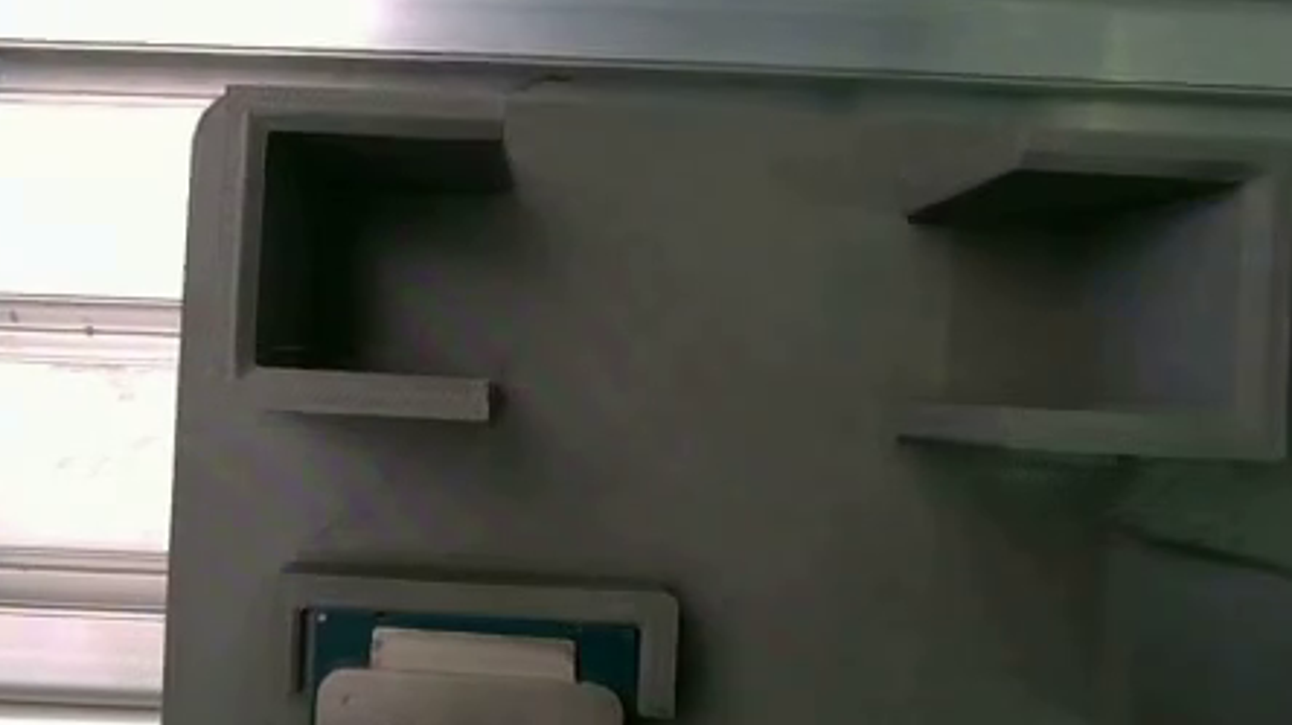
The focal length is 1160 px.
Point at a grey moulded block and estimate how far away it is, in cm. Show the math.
Location: (1118, 269)
Edges: (947, 290), (1287, 301)
Span in the image = sqrt((1287 - 947)^2 + (301 - 290)^2) = 340 px
Real span ≈ 4.7 cm
Distance = focal length * real span / span in the image = 1160 * 4.7 / 340 = 16.0 cm
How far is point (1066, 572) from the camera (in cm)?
17.3
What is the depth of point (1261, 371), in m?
0.134
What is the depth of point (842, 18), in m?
0.180
